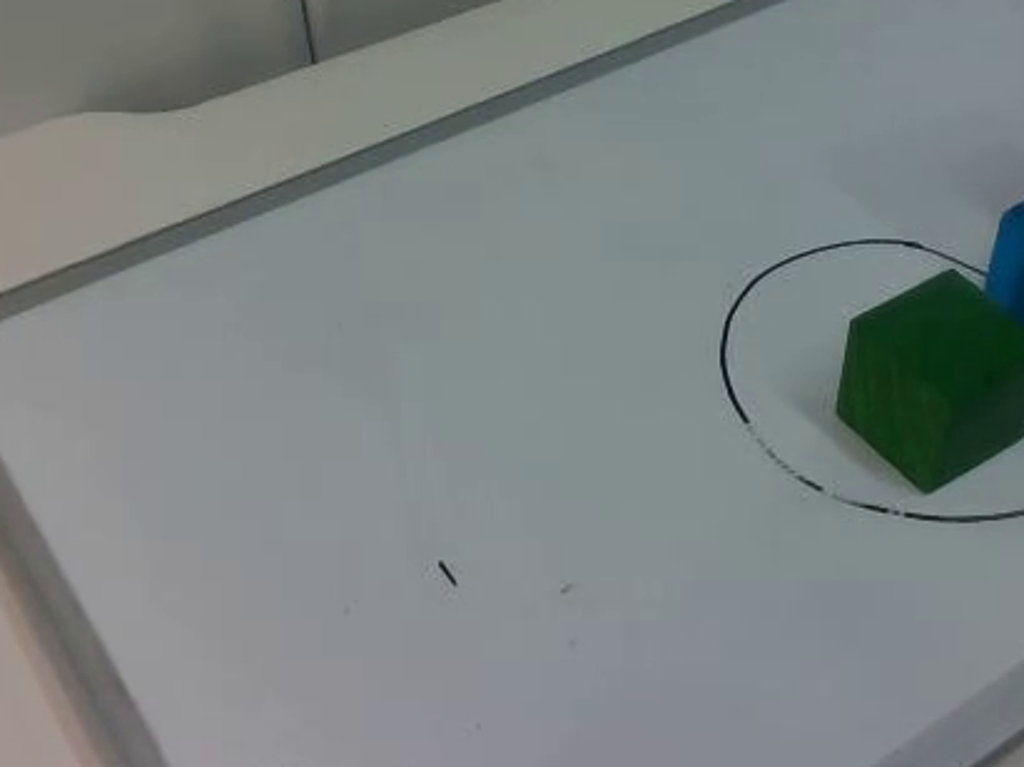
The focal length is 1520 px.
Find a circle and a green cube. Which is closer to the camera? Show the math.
Circle: at (778, 359), depth ≈ 58.1 cm
Green cube: at (940, 387), depth ≈ 49.7 cm
Depths: 49.7 < 58.1
Closer: green cube
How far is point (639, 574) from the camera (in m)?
0.505
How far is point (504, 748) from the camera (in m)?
0.458
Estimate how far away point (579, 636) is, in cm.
48.8
